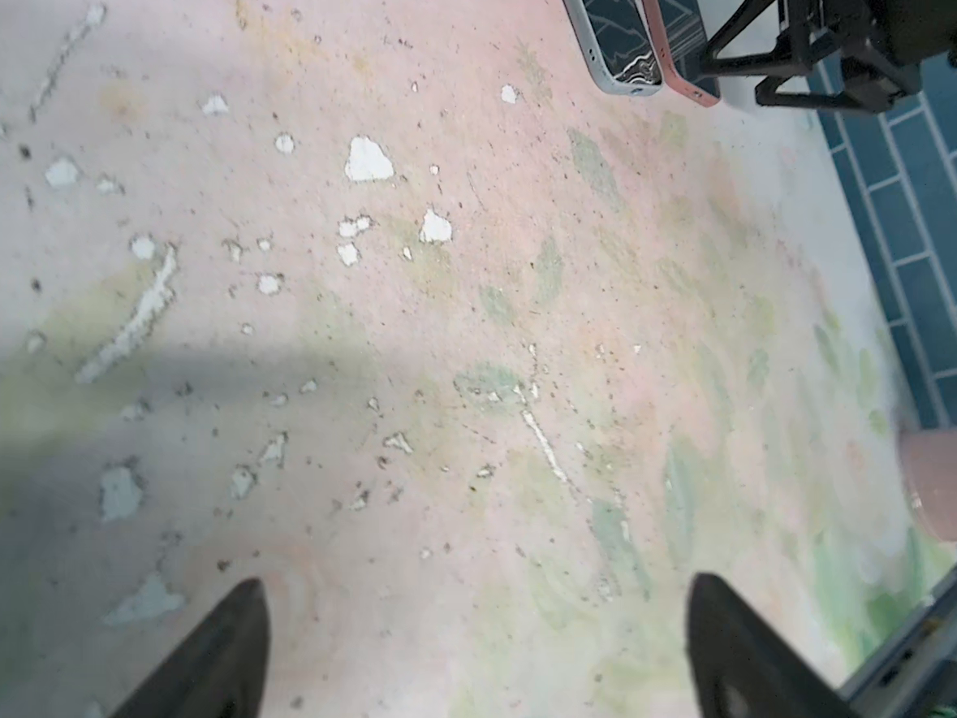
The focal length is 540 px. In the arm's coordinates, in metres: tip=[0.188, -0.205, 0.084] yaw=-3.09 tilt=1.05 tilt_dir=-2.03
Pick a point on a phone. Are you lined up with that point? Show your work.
Phone: pixel (671, 8)
Spot straight below the gripper: (286, 579)
Error right in the image ≈ 0.239 m
Error up in the image ≈ 0.342 m
Image right, in the arm's axes = (cos(yaw), sin(yaw)) = (cos(-3.09), sin(-3.09)) = (-0.999, -0.052)
Image up, in the arm's axes = (-sin(yaw), cos(yaw)) = (0.052, -0.999)
Move = error right × image right + error up × image up = 0.239 × (-0.999, -0.052) + 0.342 × (0.052, -0.999) = (-0.221, -0.354) m
Target = tip + move = (0.188, -0.205) + (-0.221, -0.354) = (-0.033, -0.559) m
Length of the move = √((-0.221)² + (-0.354)²) = 0.417 m
Lined up (within 0.02 m)? 0.417 ≥ 0.02, so no
